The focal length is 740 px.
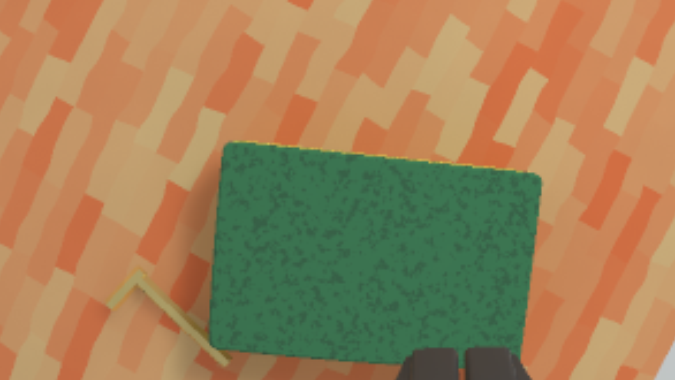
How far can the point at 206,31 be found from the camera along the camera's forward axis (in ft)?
0.833

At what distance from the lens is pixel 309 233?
0.770ft

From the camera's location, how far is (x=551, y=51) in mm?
258

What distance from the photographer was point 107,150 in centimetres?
25.6

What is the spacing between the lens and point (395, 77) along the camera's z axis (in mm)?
257

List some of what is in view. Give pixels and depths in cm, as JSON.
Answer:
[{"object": "sponge", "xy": [367, 254], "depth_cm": 23.6}, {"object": "hex key", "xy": [167, 307], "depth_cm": 25.6}]
